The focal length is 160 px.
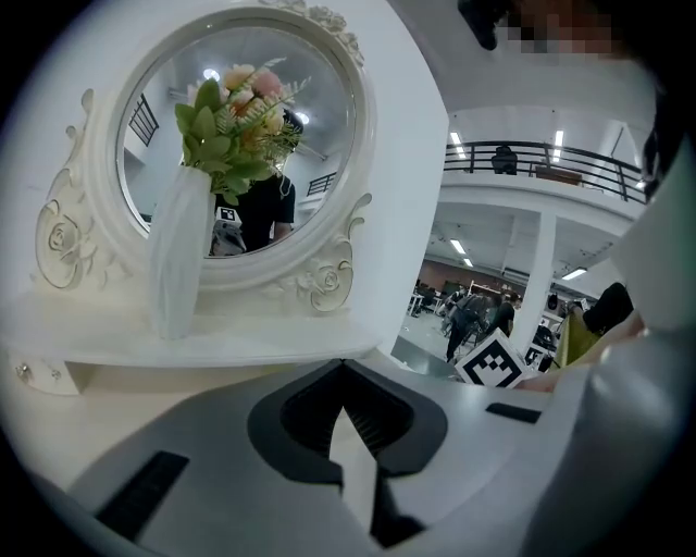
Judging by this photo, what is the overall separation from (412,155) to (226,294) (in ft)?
2.31

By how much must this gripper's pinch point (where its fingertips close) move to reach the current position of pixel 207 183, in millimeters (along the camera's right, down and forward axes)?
(-173, -167, 34)

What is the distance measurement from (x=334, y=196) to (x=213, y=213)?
250mm

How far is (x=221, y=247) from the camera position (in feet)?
0.87

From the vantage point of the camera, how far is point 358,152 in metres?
0.32

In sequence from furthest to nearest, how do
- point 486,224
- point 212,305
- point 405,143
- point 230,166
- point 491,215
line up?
point 486,224 → point 491,215 → point 405,143 → point 212,305 → point 230,166

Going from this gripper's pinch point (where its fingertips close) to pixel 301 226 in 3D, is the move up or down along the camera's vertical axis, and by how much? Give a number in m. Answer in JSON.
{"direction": "up", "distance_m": 0.156}

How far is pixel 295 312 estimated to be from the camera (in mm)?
349

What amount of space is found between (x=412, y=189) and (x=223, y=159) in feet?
1.97

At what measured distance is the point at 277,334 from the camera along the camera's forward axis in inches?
10.52

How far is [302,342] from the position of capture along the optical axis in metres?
0.27

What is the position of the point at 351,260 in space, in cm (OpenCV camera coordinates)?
(1.5, -4.5, 40.5)

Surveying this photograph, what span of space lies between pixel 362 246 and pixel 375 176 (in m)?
0.20

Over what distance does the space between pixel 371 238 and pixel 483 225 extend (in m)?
3.73

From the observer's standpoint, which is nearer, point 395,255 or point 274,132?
point 274,132

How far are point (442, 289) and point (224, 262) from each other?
221.01 inches

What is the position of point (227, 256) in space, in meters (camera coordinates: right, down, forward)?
(-0.217, -0.042, 0.264)

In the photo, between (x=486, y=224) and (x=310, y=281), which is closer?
(x=310, y=281)

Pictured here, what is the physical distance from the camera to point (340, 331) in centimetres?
35.4

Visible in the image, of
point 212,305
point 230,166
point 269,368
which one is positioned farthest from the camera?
point 269,368

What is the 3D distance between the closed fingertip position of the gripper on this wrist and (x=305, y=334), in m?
0.21

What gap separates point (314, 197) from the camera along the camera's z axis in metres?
0.33

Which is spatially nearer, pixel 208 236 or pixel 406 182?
pixel 208 236

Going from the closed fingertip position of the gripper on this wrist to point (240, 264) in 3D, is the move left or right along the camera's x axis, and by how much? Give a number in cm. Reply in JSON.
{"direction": "left", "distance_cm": 18.0}

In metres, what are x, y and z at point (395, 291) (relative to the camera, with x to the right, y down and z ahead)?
(0.202, 0.050, 0.652)

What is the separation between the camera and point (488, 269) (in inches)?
172.56

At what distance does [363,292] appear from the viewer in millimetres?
513
